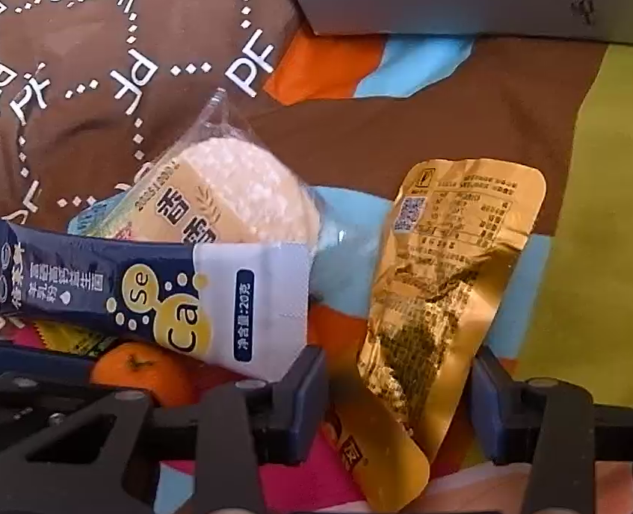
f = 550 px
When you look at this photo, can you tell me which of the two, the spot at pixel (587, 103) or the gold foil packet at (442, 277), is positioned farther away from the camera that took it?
spot at pixel (587, 103)
